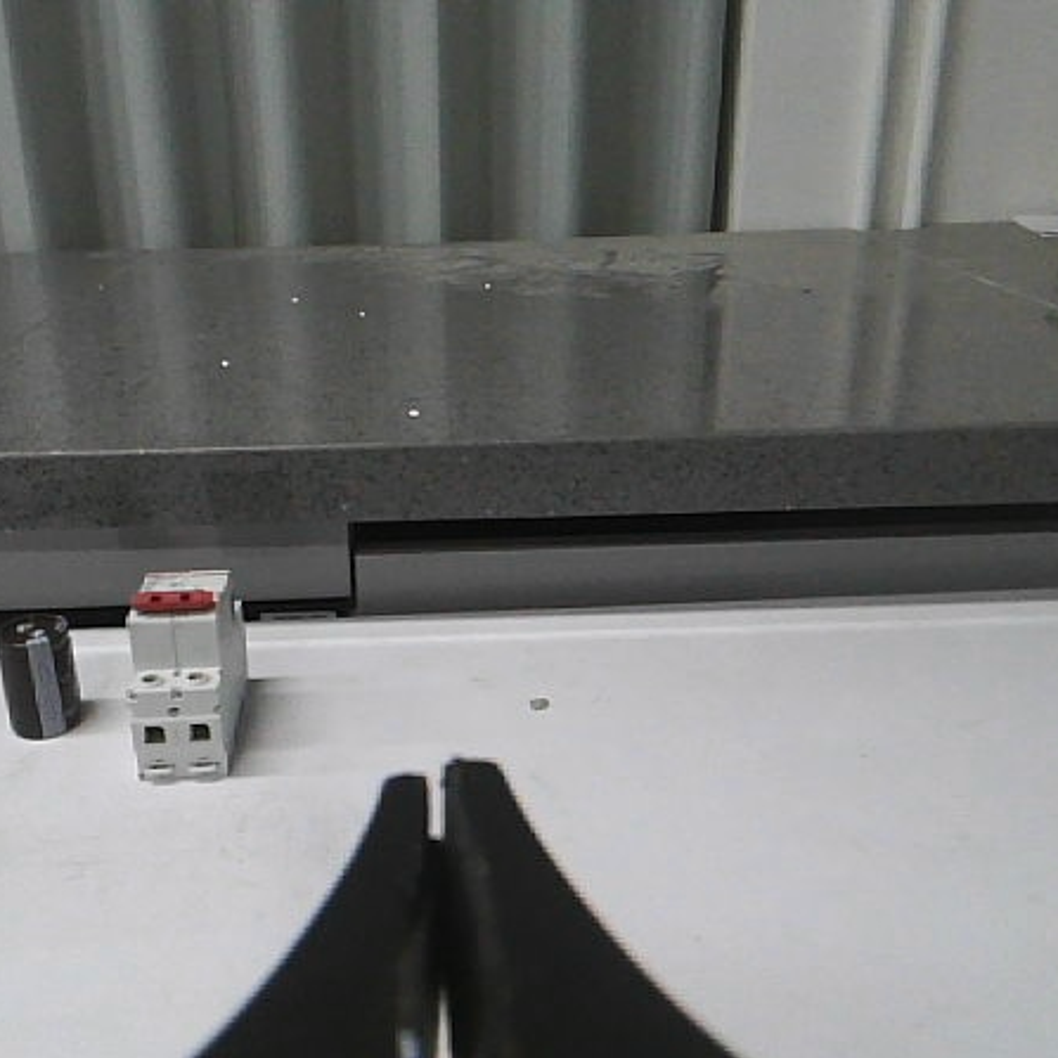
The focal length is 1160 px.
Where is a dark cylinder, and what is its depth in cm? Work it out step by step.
Pixel: (31, 644)
Endpoints: (28, 617), (51, 738)
Size in the image = √((51 − 28)² + (738 − 617)²) = 123 px
Real size ≈ 5.1 cm
Depth = focal length × real size ÷ size in the image = 1160 × 5.1 ÷ 123 = 48.1 cm
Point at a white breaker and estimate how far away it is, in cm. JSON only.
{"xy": [185, 697], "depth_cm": 44.4}
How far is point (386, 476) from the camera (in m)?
0.540
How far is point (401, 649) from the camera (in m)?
0.553
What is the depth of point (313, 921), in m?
0.083
